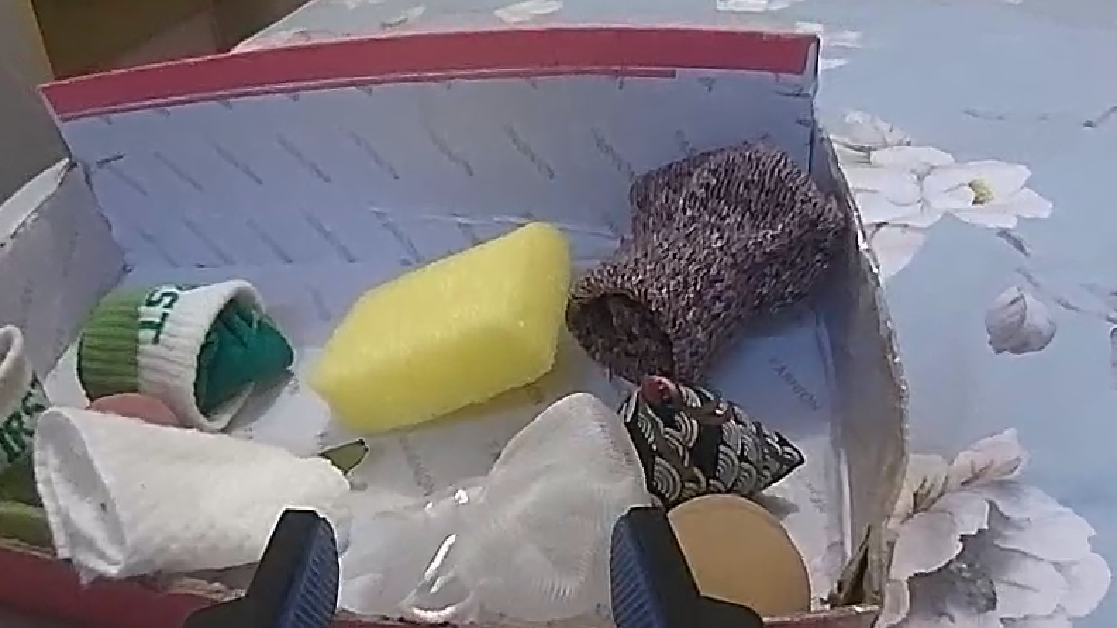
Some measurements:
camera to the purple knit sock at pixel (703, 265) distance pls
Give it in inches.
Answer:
8.5 in
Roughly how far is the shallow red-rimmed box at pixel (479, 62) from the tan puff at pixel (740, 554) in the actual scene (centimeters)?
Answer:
16.5 cm
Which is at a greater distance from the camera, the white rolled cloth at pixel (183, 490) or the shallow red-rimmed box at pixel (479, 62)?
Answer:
the shallow red-rimmed box
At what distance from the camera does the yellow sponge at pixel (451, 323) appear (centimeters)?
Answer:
22.8 cm
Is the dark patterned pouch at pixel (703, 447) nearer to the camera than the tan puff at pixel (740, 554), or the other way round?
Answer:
the tan puff
